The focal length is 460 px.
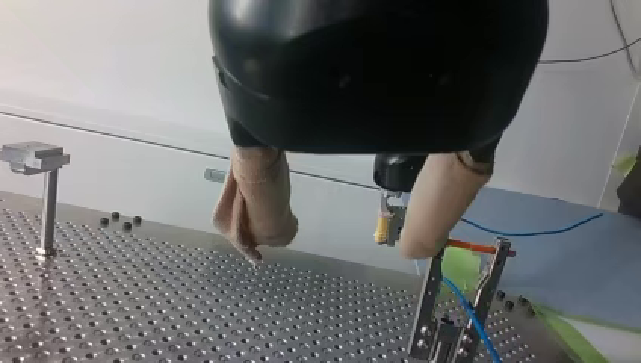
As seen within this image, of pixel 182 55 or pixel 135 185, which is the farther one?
pixel 182 55

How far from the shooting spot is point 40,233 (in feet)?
1.690

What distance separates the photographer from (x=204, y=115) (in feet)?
3.885

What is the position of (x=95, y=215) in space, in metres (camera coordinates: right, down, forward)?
(-0.301, 0.026, 0.603)

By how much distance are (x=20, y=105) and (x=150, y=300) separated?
0.888 m

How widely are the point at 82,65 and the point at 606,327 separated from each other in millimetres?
1204

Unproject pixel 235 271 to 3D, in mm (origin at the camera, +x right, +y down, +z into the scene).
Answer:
(-103, 86, 519)

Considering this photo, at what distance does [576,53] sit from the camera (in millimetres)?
1174

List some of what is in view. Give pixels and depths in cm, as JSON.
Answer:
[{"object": "clip post", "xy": [428, 301], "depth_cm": 20.7}]

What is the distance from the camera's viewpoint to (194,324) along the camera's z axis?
0.402 m

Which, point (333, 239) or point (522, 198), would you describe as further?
point (522, 198)

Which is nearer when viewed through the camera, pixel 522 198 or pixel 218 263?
pixel 218 263

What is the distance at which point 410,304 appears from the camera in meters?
0.526

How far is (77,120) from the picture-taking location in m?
1.038

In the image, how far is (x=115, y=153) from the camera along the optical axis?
1030mm

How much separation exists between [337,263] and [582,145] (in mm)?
955

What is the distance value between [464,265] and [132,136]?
0.771m

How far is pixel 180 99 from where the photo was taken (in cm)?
117.1
